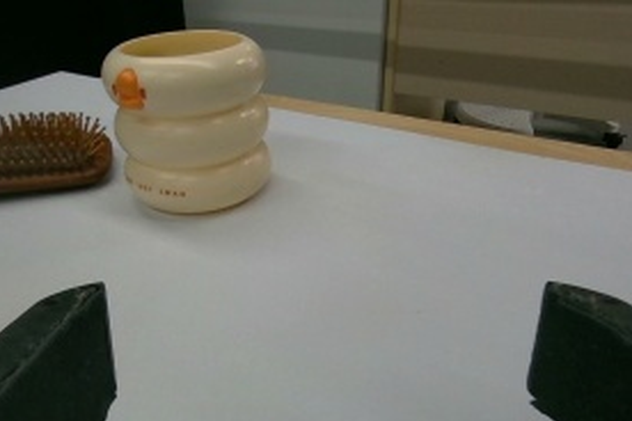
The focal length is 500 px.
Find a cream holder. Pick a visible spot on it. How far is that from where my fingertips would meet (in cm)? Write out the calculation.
Where the fingertips would meet: at (317, 311), depth ≈ 11.2 cm
Cream holder: at (184, 76), depth ≈ 27.8 cm
Forward = object depth − fingertip depth = 27.8 − 11.2 = 16.6 cm
Right of the fingertips ≈ -6.1 cm
Down from the fingertips ≈ -12.0 cm
Total distance = √(forward² + right² + down²) = √(16.6² + (-6.1)² + (-12.0)²) = 21.4 cm
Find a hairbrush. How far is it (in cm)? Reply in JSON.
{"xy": [37, 152], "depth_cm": 36.4}
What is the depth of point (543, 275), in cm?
26.5
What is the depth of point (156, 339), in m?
0.238
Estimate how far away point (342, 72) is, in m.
1.496
